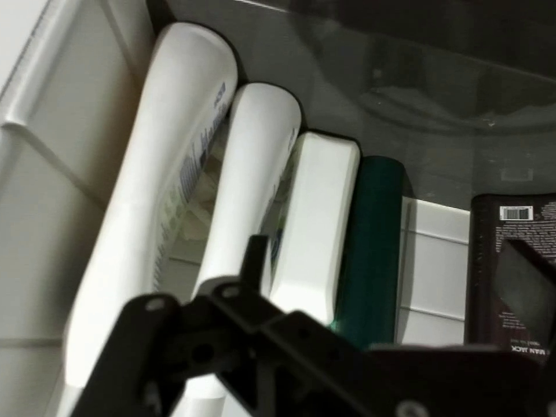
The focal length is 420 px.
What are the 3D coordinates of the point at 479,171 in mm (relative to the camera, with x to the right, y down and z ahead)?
(158, -29, 324)

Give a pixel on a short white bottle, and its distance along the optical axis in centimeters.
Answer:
[315,220], 30.0 centimeters

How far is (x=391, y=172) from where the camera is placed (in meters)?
0.334

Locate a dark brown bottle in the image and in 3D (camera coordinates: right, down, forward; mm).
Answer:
[533, 228], at (206, 16, 329)

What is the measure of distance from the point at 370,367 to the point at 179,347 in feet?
0.174

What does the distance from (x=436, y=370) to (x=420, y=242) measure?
322mm

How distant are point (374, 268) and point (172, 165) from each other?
6.55 inches

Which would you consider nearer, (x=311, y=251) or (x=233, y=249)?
(x=233, y=249)

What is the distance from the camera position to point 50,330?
0.212 metres

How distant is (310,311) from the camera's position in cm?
29.0

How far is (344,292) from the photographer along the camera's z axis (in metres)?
0.306

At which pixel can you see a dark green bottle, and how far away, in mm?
(373, 243), 312 mm

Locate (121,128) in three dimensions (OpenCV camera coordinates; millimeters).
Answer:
(-87, -45, 244)

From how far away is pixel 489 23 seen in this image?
0.672 ft

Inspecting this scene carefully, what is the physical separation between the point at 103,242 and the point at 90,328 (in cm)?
3.7

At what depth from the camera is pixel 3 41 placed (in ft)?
0.549

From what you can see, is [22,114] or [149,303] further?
[22,114]

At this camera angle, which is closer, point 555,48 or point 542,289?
point 542,289

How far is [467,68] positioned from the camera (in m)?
0.224

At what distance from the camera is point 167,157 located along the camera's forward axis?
0.693ft
